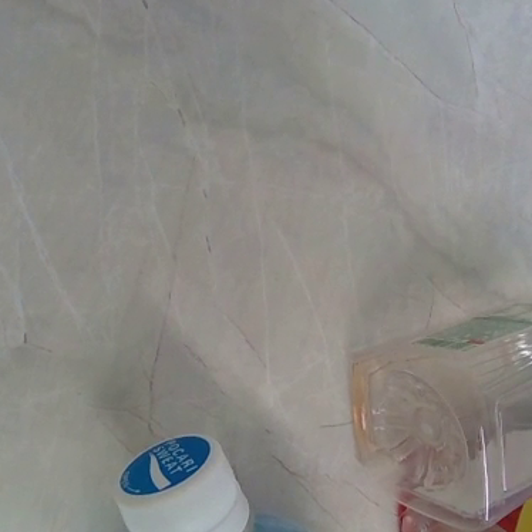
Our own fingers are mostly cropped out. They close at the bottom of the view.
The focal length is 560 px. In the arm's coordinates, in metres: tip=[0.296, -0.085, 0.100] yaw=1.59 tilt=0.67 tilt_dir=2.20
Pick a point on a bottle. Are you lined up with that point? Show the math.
Bottle: at (484, 408)
Going straight down, the gripper lands at: (80, 419)
Gap right in the picture ~ 0.103 m
Gap up in the picture ~ 0.000 m
Picture right, in the arm's axes = (cos(yaw), sin(yaw)) = (cos(1.59), sin(1.59)) = (-0.019, 1.000)
Picture up, in the arm's axes = (-sin(yaw), cos(yaw)) = (-1.000, -0.019)
Move = gap right * picture right + gap up * picture up = 0.103 * (-0.019, 1.000) + 0.000 * (-1.000, -0.019) = (-0.002, 0.103) m
New position = tip + move = (0.296, -0.085) + (-0.002, 0.103) = (0.294, 0.018) m
Length of the move = sqrt((-0.002)**2 + 0.103**2) = 0.103 m
Lined up (within 0.02 m)? 0.103 >= 0.02, so no
